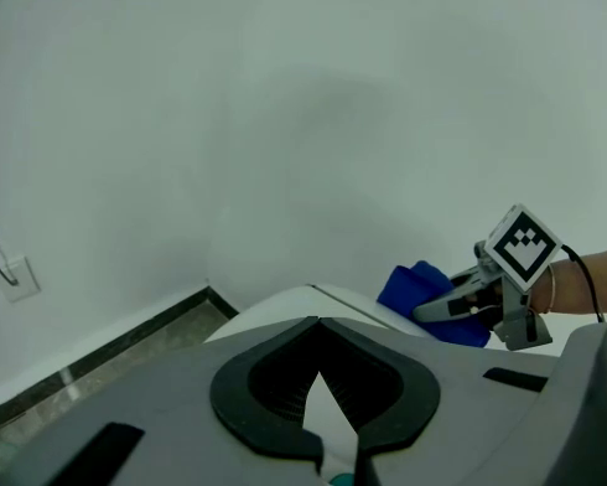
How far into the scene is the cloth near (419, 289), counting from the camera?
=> 21.8cm.
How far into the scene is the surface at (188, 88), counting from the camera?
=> 32.7cm.
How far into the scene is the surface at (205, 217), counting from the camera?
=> 62.0cm.
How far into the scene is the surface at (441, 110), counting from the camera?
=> 28.1cm.
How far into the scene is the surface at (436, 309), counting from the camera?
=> 19.0cm.
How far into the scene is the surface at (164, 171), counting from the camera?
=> 40.7cm.
